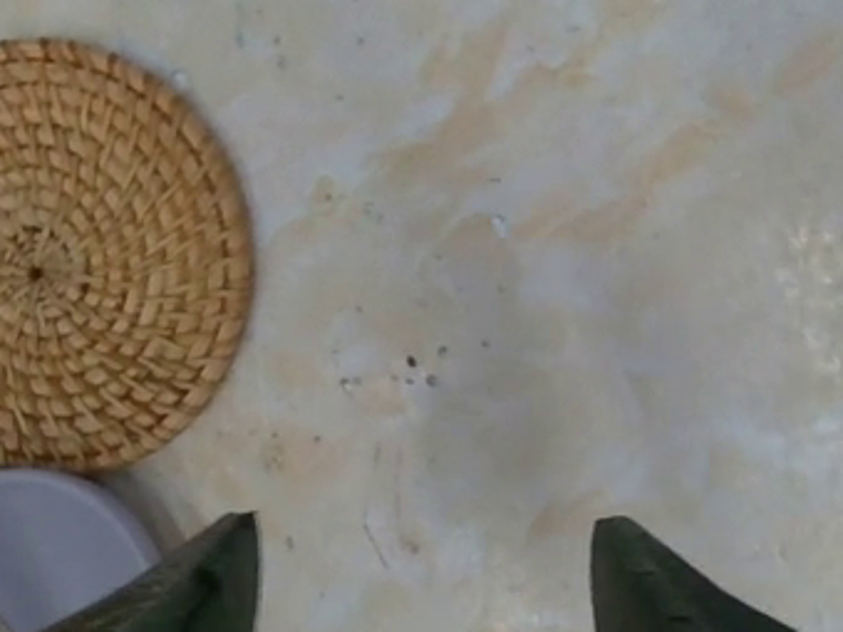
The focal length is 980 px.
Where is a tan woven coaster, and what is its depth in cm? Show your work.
Position in the image: (50, 246)
Edges: (49, 40), (49, 464)
Size in the image = 464 - 40 = 424 px
True size ≈ 10.3 cm
Depth = focal length * true size / size in the image = 980 * 10.3 / 424 = 23.8 cm
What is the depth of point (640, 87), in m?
0.217
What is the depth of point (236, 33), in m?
0.229
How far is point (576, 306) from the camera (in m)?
0.224
